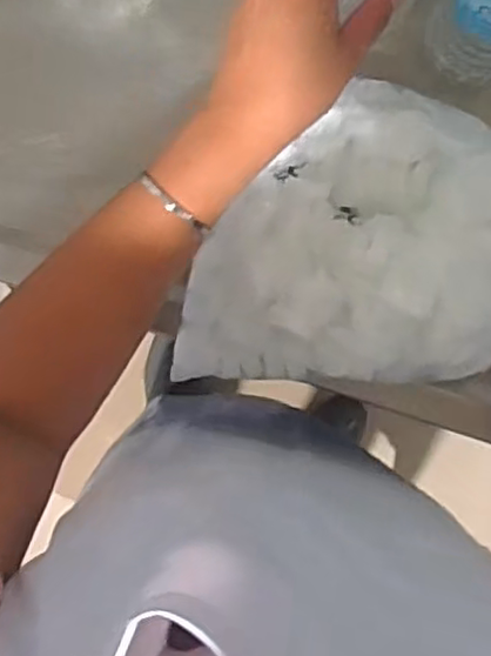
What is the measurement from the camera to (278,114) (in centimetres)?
38.7

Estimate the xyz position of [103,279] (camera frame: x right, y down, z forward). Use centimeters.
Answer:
(-7.5, -2.6, 39.1)

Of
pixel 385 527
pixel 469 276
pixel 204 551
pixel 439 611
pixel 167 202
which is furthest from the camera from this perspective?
pixel 469 276

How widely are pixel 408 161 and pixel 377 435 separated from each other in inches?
38.56

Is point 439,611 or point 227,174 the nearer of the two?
point 439,611

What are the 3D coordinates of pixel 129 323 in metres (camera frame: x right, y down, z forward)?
(-0.065, -0.002, 0.415)

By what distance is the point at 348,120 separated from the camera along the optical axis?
466 mm

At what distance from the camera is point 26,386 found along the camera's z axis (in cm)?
38.6

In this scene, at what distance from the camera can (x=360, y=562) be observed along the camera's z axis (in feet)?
0.98

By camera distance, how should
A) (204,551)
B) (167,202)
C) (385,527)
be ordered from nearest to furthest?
(204,551) < (385,527) < (167,202)

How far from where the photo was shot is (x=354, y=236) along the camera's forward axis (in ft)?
1.45

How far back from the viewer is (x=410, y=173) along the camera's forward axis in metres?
0.46

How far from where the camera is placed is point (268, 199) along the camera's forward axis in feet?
1.46

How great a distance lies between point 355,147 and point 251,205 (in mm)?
77

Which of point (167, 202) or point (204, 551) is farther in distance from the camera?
point (167, 202)

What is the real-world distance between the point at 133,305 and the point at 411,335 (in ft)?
0.54

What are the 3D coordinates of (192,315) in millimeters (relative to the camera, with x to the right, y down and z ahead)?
(-34, -8, 473)

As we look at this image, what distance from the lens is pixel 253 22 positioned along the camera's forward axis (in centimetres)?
38.2

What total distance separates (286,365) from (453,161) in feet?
0.53

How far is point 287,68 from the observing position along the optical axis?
38.3 centimetres

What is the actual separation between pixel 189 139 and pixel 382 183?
0.14 m

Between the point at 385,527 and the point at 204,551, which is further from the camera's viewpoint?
the point at 385,527

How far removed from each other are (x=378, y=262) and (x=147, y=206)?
5.47 inches
